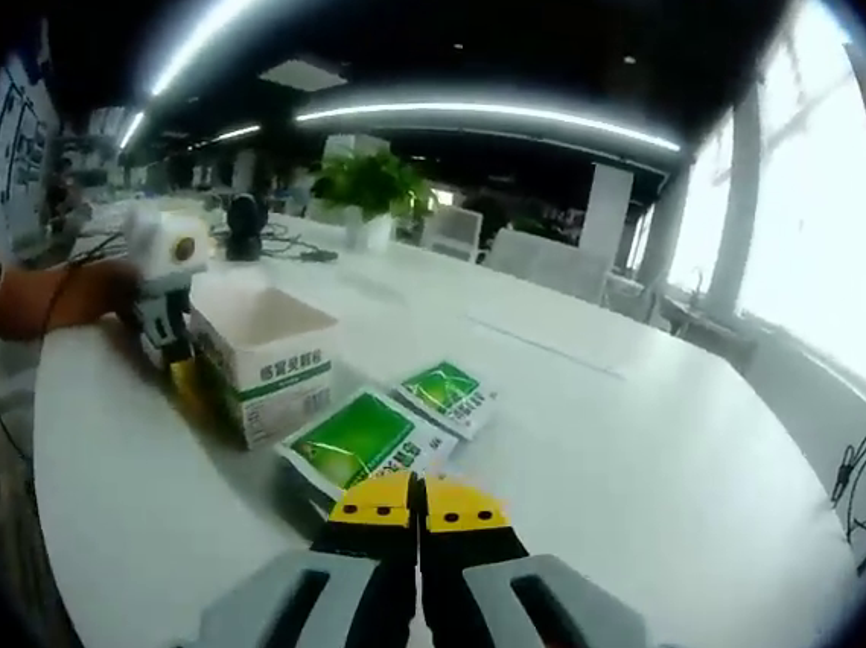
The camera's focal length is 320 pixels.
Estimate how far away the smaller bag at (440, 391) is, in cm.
24.6
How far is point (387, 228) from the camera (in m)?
0.968
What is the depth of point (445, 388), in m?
0.245
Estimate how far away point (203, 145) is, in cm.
376.0
